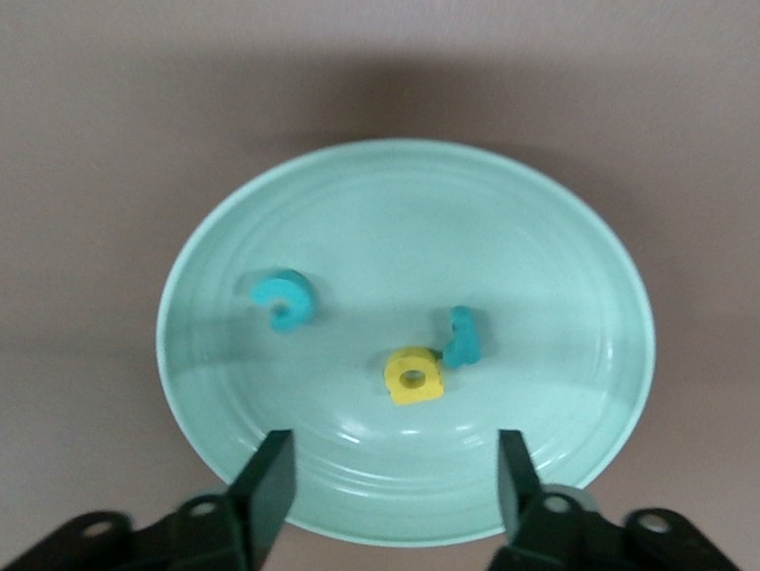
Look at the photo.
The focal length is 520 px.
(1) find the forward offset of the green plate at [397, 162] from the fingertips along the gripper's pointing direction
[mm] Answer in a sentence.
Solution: The approach-axis offset between the TCP and the green plate at [397, 162] is 27 mm.
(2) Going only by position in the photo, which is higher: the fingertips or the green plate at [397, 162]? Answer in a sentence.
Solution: The green plate at [397, 162] is higher in the photo.
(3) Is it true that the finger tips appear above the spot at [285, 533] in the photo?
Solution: Yes.
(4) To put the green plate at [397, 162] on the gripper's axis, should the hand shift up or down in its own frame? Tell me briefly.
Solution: Go up.
